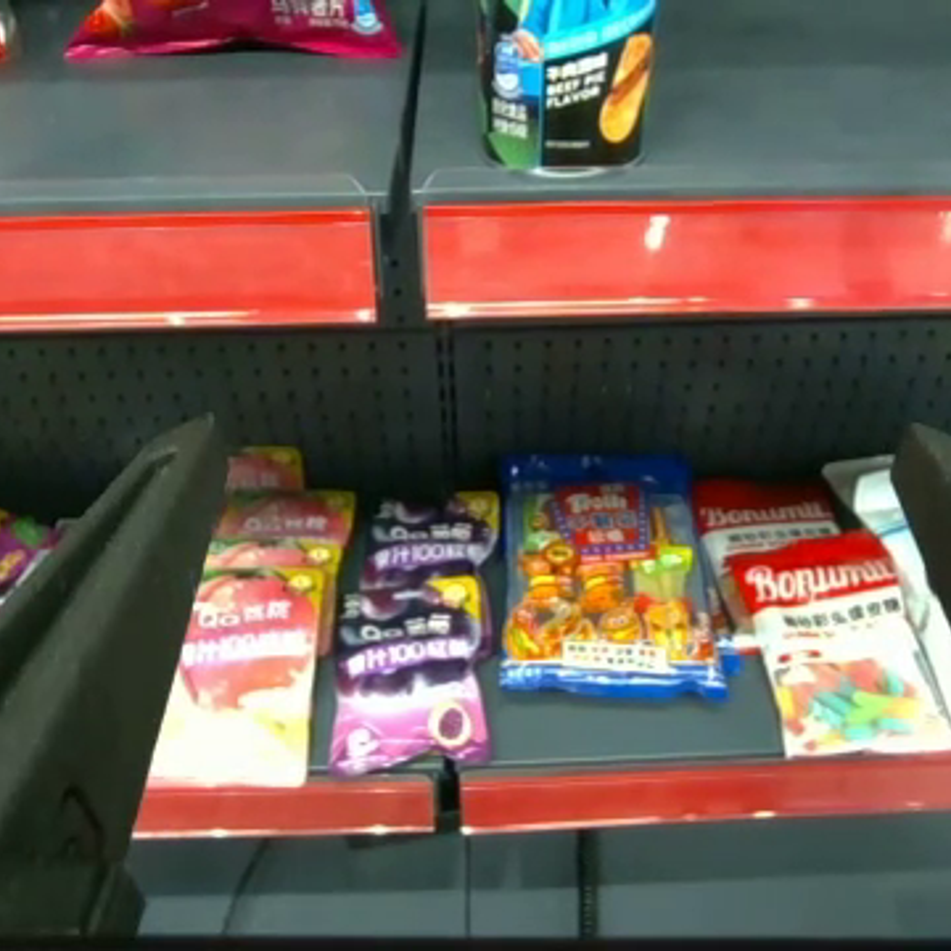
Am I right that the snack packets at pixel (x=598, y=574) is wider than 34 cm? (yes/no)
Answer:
no
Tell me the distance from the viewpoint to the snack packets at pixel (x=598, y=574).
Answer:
That's 662 mm.
